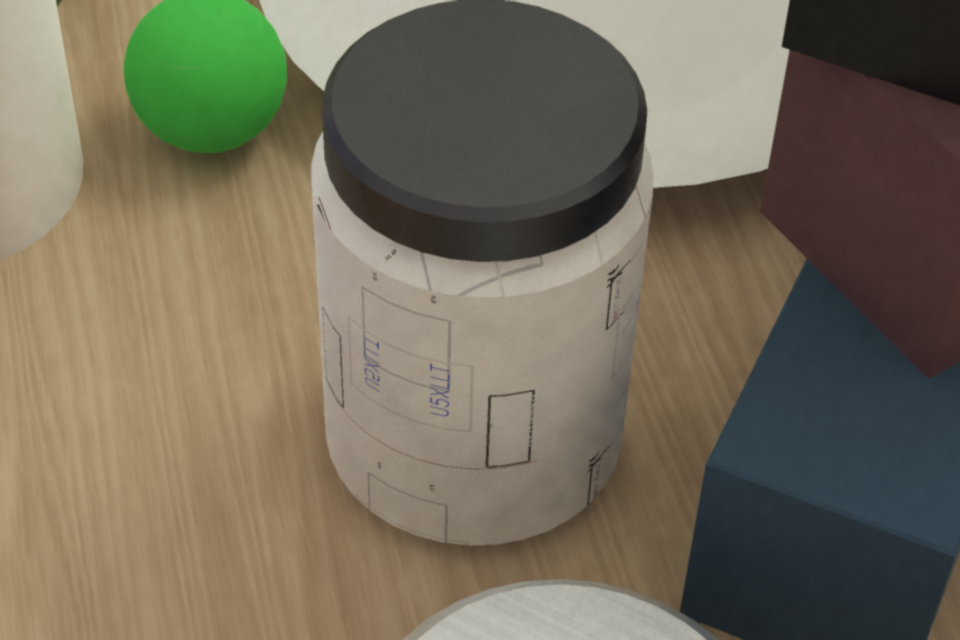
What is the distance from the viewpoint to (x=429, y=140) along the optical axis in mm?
387

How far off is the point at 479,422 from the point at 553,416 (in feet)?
0.05

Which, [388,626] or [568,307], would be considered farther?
[388,626]

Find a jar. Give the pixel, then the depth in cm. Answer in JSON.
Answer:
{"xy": [479, 266], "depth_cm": 38.7}

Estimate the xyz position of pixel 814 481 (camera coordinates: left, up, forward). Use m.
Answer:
(-0.067, -0.032, 0.401)

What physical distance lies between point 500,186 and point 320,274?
0.06m

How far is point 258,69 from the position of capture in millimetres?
515

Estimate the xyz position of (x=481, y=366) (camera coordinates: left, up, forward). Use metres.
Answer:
(0.000, -0.009, 0.403)

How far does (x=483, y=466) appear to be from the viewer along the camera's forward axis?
428 mm

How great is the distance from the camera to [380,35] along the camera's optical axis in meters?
0.41

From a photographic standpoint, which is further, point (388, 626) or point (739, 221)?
point (739, 221)

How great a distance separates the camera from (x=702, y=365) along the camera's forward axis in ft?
1.62

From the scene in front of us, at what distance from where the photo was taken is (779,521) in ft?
1.33

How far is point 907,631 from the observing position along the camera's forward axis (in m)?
0.41

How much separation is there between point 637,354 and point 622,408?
0.160 ft

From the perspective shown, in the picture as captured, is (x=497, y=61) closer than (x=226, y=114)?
Yes

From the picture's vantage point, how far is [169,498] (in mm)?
464

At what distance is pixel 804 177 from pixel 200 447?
155 millimetres
